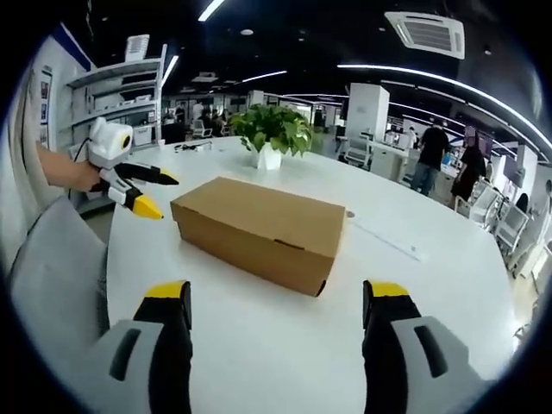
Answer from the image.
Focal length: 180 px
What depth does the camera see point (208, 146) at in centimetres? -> 118cm
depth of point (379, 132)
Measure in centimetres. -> 454cm
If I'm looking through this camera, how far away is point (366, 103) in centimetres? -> 433cm
